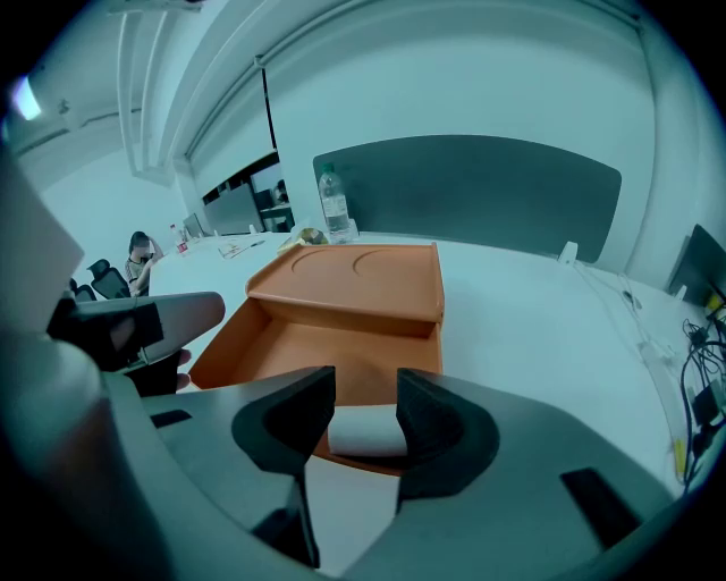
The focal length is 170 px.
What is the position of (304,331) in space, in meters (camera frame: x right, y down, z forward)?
(-0.083, 0.065, 0.232)

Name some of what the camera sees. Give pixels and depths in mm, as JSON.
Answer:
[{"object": "small white roll", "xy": [363, 430], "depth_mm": 111}, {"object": "grey divider panel", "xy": [477, 188], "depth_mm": 324}]

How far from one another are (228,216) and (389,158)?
1.045 meters

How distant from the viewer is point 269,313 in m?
0.248

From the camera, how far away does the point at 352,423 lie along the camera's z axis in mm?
116

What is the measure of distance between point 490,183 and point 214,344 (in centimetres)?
57.2

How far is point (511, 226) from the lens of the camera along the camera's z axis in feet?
1.086

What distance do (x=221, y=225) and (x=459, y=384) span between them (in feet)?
4.861

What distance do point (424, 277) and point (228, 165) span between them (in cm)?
177.8

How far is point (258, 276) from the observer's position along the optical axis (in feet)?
0.776

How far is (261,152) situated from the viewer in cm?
84.7

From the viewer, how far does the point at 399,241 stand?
477 mm

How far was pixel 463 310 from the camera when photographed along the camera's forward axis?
243 millimetres

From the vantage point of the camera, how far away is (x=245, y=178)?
1337 mm

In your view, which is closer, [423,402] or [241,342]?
[423,402]

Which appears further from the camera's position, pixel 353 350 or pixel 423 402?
pixel 353 350

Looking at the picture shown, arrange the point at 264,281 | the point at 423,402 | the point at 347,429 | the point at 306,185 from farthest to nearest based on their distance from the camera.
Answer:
the point at 306,185, the point at 264,281, the point at 347,429, the point at 423,402

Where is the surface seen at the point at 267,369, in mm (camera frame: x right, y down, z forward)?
(-121, 105, 188)
